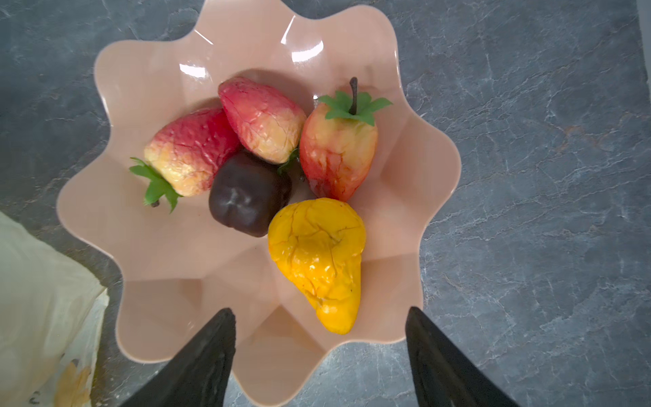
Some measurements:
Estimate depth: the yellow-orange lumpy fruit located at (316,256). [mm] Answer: 138 millimeters
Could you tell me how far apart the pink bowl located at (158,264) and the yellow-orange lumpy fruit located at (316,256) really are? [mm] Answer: 131 millimeters
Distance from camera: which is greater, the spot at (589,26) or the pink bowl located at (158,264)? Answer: The spot at (589,26)
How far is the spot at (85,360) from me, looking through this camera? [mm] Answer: 207 millimeters
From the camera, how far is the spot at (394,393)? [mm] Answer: 206 millimeters
